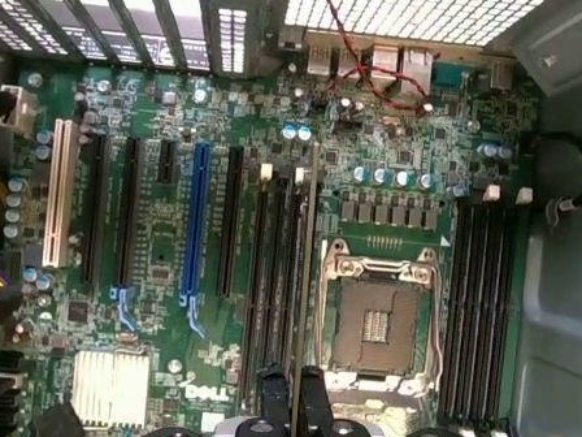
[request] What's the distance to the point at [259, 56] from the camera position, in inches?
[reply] 11.2 in
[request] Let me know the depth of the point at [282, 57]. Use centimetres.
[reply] 31.4 cm
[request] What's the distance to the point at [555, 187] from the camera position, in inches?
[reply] 12.4 in
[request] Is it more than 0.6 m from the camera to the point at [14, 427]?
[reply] no
